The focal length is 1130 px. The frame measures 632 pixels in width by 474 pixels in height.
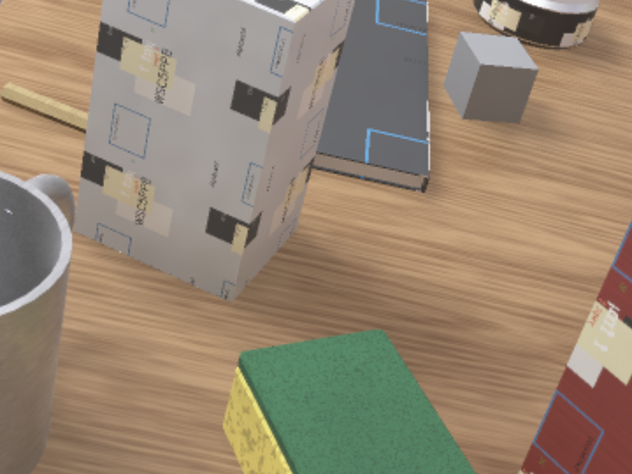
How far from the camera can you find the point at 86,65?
61.2 centimetres

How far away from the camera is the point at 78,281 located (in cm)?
47.9

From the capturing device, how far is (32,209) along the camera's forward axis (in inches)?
15.18

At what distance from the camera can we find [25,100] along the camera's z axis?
0.564 meters

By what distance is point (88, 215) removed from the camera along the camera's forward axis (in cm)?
49.4

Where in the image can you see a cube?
(490, 78)
